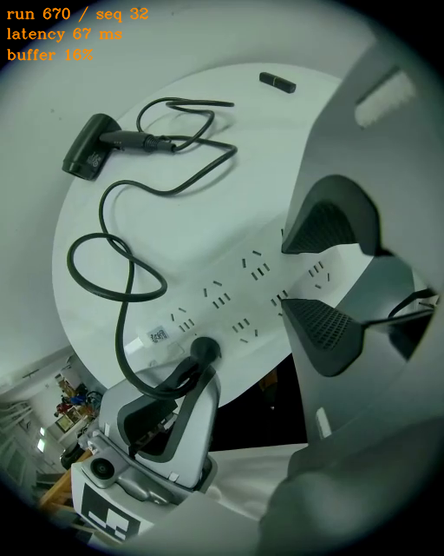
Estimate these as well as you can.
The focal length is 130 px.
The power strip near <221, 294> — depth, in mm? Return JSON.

{"estimate_mm": 114}

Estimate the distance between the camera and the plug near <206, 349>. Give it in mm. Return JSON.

{"estimate_mm": 109}

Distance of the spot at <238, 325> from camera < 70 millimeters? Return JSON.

{"estimate": false}

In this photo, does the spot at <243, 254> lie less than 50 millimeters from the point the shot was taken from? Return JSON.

{"estimate": false}

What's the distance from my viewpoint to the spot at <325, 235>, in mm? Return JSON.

{"estimate_mm": 70}

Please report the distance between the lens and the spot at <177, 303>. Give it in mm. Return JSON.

{"estimate_mm": 121}

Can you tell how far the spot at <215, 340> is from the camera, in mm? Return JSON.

{"estimate_mm": 118}

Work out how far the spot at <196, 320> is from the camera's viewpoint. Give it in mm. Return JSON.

{"estimate_mm": 119}

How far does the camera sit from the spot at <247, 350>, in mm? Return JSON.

{"estimate_mm": 115}

